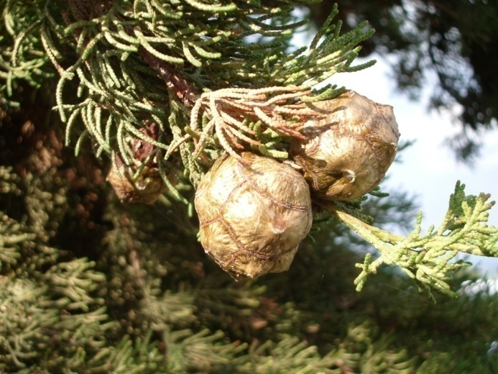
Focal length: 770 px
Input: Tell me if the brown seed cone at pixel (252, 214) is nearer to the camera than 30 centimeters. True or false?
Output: true
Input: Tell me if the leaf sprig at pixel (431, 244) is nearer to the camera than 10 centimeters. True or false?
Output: false
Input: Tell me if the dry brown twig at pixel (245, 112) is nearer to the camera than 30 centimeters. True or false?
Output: true
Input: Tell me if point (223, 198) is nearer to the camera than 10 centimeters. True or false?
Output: false
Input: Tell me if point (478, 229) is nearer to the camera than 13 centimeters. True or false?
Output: false
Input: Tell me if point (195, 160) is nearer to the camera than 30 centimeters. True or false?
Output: true
